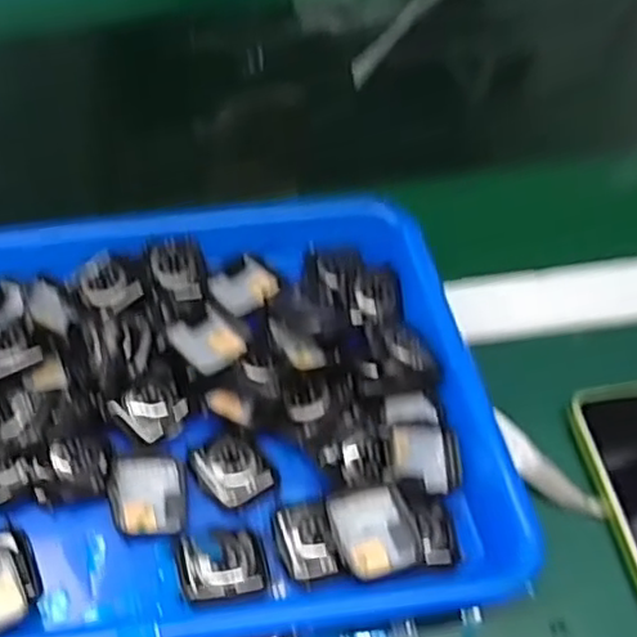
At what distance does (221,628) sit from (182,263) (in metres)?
0.200

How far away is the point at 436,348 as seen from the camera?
0.414m

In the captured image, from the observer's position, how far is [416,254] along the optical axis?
449 mm

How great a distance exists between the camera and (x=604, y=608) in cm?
37.1

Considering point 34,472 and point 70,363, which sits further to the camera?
point 70,363

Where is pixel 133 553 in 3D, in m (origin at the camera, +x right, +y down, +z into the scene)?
(-0.088, 0.114, 0.334)

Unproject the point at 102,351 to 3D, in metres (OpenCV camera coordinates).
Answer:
(-0.107, 0.017, 0.356)

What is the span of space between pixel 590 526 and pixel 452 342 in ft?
0.375

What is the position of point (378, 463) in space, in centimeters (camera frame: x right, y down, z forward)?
(2.7, 7.2, 36.4)

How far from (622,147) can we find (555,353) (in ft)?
2.025

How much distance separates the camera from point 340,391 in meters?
0.386

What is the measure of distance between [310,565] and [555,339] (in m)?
0.208

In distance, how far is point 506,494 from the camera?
0.363m

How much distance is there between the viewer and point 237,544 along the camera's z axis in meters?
0.334

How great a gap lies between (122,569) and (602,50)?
84.5cm

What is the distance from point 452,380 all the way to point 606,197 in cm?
71.9

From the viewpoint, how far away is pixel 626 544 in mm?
387

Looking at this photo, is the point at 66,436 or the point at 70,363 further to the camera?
the point at 70,363

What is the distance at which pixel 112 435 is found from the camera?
355mm

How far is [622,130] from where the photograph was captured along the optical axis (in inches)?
39.21
